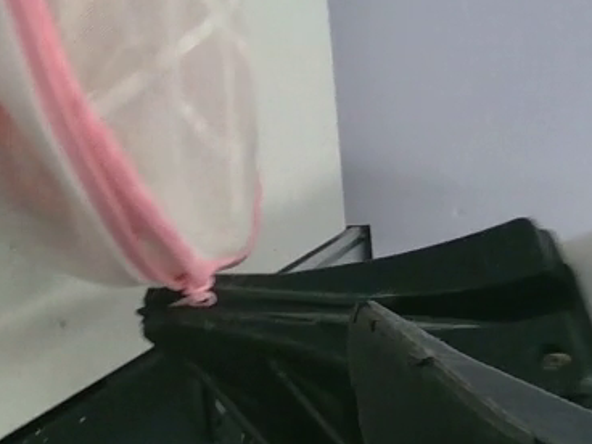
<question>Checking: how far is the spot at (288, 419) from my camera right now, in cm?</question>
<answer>It's about 22.6 centimetres away.</answer>
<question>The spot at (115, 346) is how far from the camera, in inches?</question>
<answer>I'd estimate 14.6 inches.</answer>
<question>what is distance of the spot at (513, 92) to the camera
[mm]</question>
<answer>The camera is 733 millimetres from the spot at (513, 92).</answer>
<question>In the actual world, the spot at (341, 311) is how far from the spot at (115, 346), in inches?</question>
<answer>It comes to 7.6 inches.</answer>
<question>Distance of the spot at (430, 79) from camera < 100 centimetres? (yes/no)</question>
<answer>Yes.</answer>
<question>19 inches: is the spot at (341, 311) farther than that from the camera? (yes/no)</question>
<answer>No.</answer>
